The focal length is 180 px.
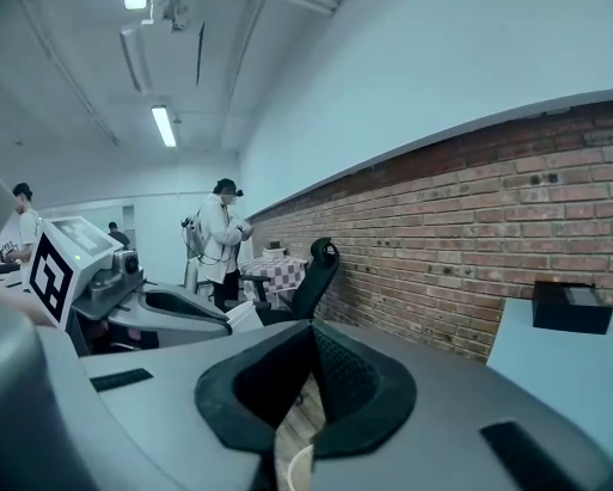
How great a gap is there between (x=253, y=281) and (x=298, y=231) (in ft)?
2.515

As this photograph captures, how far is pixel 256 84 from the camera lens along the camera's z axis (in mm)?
1878

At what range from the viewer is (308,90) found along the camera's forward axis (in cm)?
117.8

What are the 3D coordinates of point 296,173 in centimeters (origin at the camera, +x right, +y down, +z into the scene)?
(-8.8, -64.3, 154.2)

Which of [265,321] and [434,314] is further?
[265,321]

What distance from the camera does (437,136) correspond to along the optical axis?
1.809 feet

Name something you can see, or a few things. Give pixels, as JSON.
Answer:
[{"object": "black box", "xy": [570, 304]}]

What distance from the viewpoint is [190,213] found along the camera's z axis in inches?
139.03

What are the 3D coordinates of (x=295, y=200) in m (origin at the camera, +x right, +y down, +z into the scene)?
(-0.119, -0.494, 1.919)

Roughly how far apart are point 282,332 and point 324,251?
1.078 metres

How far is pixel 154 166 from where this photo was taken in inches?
119.51

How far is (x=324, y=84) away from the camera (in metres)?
1.010

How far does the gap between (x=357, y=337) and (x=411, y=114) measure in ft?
2.926

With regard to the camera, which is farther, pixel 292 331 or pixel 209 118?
pixel 209 118

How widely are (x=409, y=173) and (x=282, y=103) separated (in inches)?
64.10

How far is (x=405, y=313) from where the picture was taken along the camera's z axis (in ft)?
3.025

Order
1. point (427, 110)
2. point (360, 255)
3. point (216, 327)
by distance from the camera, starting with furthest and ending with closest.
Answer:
point (360, 255), point (427, 110), point (216, 327)

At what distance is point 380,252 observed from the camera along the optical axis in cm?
104.0
